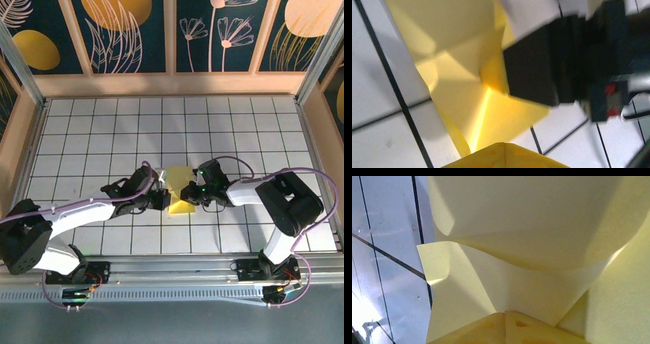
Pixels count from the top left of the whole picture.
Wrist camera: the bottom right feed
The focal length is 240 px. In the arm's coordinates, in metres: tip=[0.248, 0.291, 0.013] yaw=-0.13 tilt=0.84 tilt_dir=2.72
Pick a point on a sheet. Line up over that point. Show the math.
Sheet: pixel (548, 180)
Going straight down, the gripper lands at: (509, 323)
Error right in the picture ≈ 0.018 m
Error up in the picture ≈ 0.055 m
Picture right, in the arm's axes = (cos(yaw), sin(yaw)) = (cos(-0.13), sin(-0.13)) = (0.992, -0.130)
Picture up, in the arm's axes = (-sin(yaw), cos(yaw)) = (0.130, 0.992)
Move = error right · picture right + error up · picture up = 0.018 · (0.992, -0.130) + 0.055 · (0.130, 0.992) = (0.025, 0.052) m
New position = tip + move = (0.248, 0.291) + (0.025, 0.052) = (0.273, 0.343) m
Distance to move = √(0.025² + 0.052²) = 0.058 m
Lined up to begin with (within 0.02 m)? 0.058 ≥ 0.02, so no
